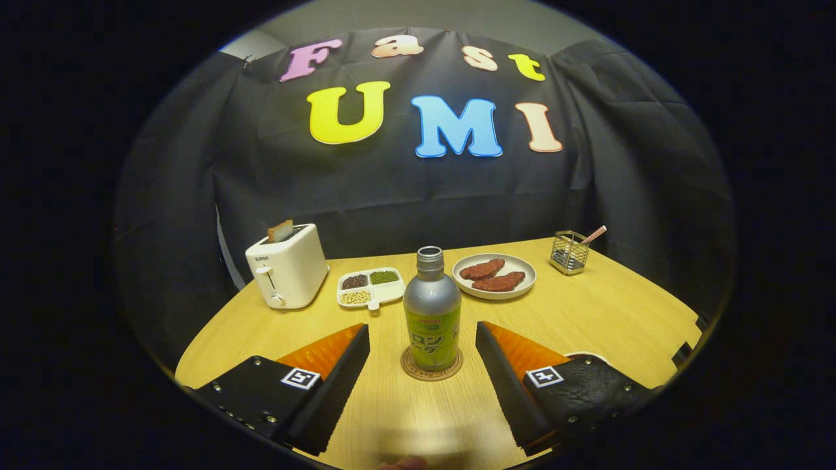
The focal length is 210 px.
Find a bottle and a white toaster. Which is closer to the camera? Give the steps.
Bottle: at (431, 294), depth: about 19.1 cm
White toaster: at (289, 266), depth: about 35.8 cm
Comparison: 19.1 < 35.8
Closer to the camera: bottle
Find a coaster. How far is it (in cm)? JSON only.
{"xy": [416, 373], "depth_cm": 24.2}
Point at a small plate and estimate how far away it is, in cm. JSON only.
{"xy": [514, 265], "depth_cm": 51.0}
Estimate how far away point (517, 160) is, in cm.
76.5
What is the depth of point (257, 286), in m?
0.492
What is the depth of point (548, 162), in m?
0.782
